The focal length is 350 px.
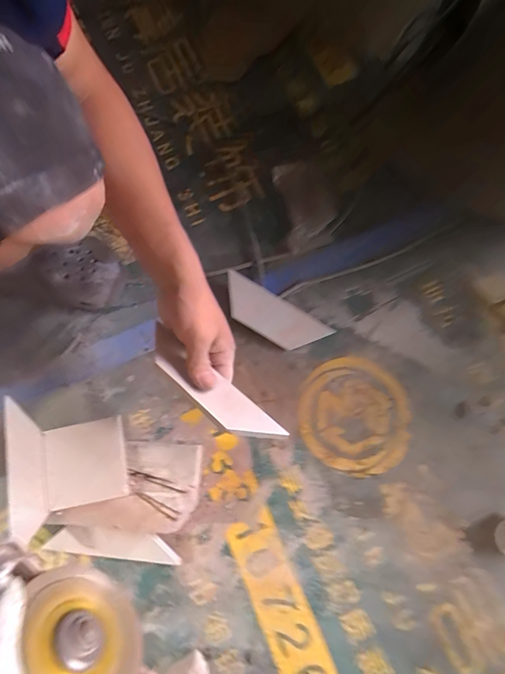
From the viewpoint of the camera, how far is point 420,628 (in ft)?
1.463

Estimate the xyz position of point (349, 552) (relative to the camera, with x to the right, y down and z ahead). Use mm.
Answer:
(131, 290, 466)

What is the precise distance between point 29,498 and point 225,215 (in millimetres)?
489

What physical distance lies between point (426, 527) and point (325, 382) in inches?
9.22

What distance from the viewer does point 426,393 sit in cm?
50.2

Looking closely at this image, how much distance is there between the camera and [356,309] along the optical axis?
540mm

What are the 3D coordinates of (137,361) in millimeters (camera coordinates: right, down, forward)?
(-176, 38, 528)

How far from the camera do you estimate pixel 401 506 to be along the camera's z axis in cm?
47.8

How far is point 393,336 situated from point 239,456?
29.1 centimetres

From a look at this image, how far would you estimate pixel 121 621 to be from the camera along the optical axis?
258 mm

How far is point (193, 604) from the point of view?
457mm

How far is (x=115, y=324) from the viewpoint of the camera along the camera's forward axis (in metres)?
0.540

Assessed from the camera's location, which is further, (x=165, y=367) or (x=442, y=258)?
(x=442, y=258)

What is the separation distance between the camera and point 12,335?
0.529 metres

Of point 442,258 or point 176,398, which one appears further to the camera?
point 442,258

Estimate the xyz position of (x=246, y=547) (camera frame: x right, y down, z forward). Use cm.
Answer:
(-0.8, 28.5, 46.7)

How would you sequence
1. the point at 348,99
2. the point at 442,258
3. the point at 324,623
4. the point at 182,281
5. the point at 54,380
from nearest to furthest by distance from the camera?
the point at 182,281
the point at 324,623
the point at 54,380
the point at 442,258
the point at 348,99

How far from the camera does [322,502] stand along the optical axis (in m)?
0.480

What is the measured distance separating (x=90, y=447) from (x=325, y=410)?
32.2cm

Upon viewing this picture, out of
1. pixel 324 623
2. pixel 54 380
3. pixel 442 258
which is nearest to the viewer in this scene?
pixel 324 623

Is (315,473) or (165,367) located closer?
(165,367)

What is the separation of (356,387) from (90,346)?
408mm

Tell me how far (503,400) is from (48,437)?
0.636m
